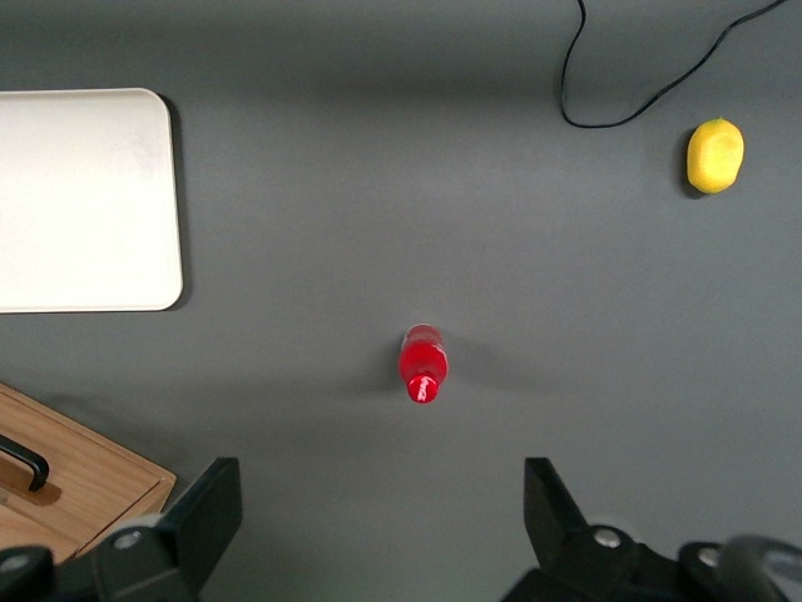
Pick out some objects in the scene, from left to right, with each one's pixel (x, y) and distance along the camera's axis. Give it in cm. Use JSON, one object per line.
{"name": "white tray", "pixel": [89, 217], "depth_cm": 60.0}
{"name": "wooden box", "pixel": [94, 484], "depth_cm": 55.5}
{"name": "red bottle", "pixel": [422, 361], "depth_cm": 46.7}
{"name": "yellow lemon", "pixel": [714, 157], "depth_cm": 53.8}

